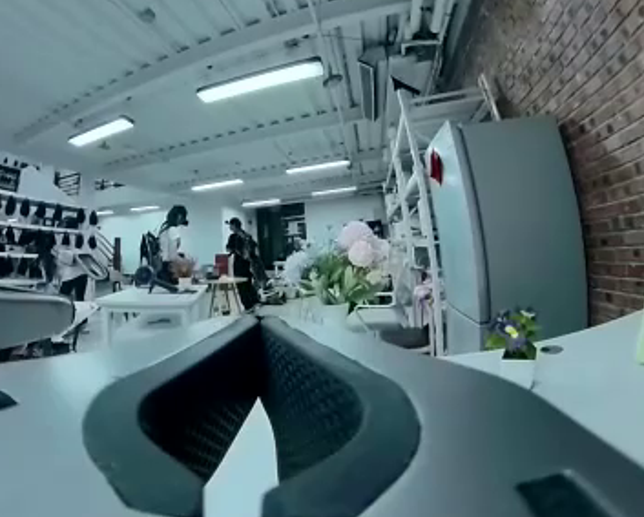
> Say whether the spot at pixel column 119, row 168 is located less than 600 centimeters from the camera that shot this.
Yes
